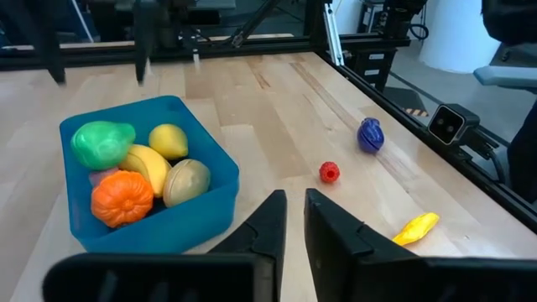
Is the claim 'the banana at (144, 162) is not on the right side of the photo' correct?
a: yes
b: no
a
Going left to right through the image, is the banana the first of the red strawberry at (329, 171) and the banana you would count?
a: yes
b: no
a
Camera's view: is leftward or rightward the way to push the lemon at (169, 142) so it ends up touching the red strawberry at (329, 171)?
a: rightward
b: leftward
a
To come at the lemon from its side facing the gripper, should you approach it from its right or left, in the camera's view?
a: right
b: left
a
